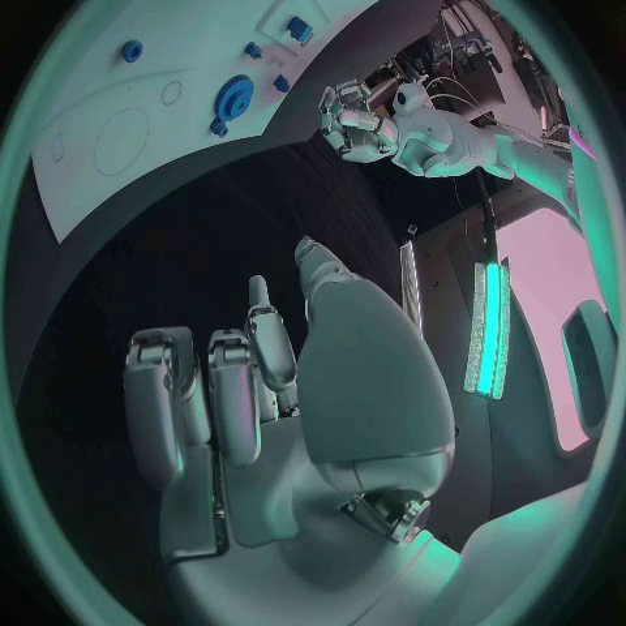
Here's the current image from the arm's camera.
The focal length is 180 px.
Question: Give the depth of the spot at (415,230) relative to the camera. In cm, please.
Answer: roughly 247.1 cm

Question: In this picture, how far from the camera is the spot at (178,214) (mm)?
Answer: roughly 260 mm

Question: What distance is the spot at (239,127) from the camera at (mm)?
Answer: roughly 242 mm

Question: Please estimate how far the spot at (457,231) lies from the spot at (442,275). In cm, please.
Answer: roughly 70.9 cm

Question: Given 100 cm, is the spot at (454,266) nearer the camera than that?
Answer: nope

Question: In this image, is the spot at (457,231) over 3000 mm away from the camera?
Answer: nope

